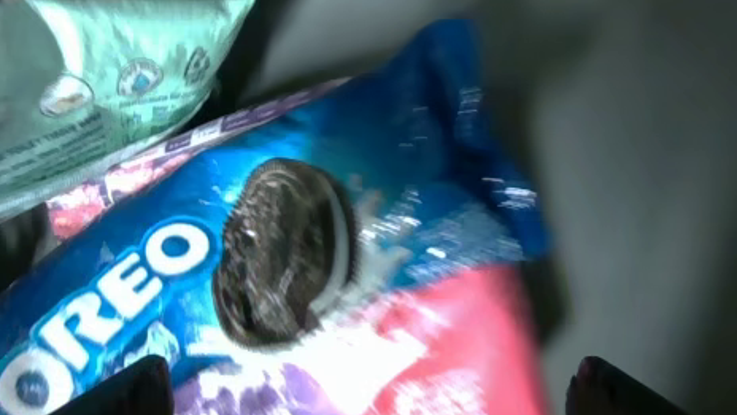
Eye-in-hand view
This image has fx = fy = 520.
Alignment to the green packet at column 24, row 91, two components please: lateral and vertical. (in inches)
Move the gripper 3.1 inches left and 1.7 inches up.
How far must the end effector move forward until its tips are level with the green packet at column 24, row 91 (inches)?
1.8 inches more.
